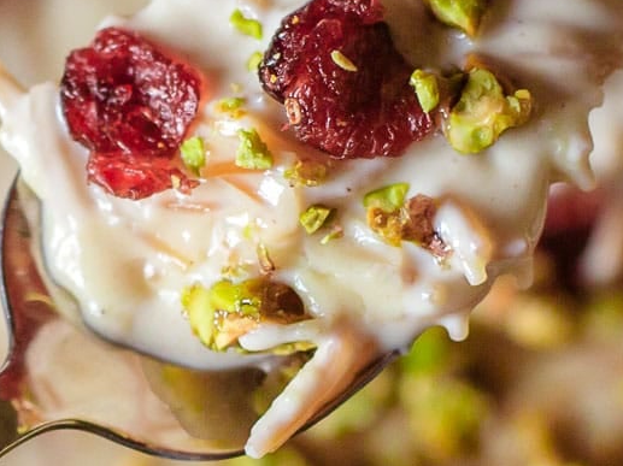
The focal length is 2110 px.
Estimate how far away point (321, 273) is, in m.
0.17
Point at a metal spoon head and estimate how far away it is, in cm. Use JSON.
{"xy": [129, 373], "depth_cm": 18.4}
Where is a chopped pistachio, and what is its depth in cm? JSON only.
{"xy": [237, 308], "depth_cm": 16.9}
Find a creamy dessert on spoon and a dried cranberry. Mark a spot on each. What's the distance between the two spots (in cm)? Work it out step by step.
Creamy dessert on spoon: pixel (322, 140), depth ~ 16.5 cm
Dried cranberry: pixel (344, 77), depth ~ 16.3 cm
Gap in the image plane ~ 0.5 cm
Depth gap = 16.5 - 16.3 = 0.2 cm
Distance = sqrt(gap in the image plane**2 + depth gap**2) = sqrt(0.5**2 + 0.2**2) = 0.5 cm
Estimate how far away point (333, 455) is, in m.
0.24
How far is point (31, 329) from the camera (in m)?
0.18
